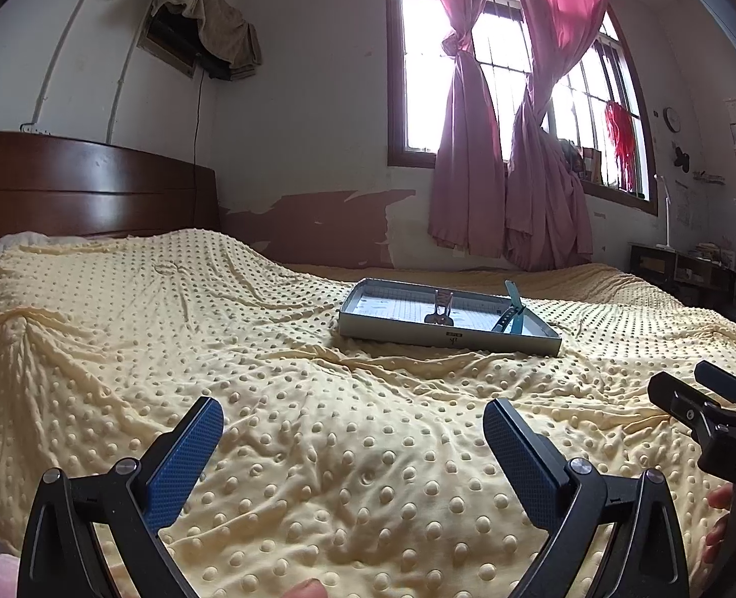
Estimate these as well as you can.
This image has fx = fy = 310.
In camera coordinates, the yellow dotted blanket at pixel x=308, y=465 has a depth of nineteen centimetres.
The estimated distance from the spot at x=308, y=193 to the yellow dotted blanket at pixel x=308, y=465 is one hundred thirty-seven centimetres.
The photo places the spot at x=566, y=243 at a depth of one hundred thirty-three centimetres.
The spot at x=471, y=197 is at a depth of one hundred twenty-eight centimetres.
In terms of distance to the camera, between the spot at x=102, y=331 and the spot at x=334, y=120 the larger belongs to the spot at x=334, y=120.
